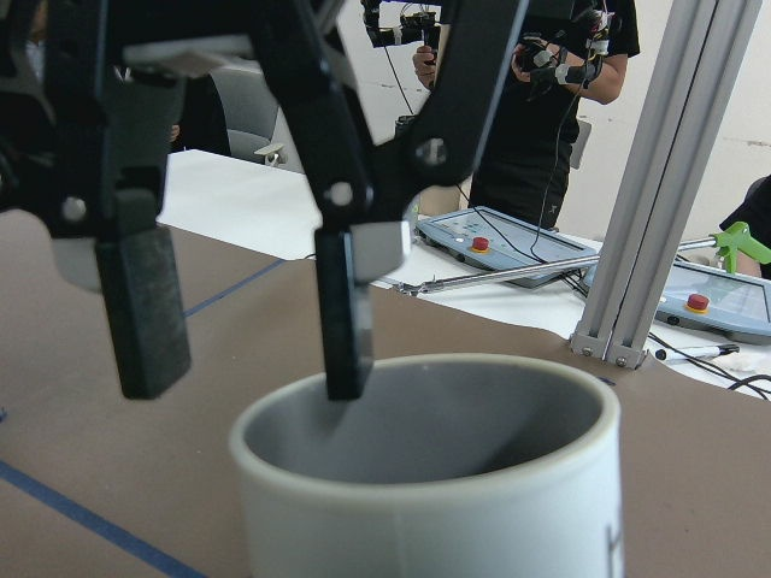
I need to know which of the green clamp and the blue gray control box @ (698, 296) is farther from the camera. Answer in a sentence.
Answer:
The green clamp is the more distant one.
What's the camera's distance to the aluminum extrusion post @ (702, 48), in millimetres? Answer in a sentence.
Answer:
The depth is 430 mm.
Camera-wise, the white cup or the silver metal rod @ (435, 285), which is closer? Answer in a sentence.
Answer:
The closer one is the white cup.
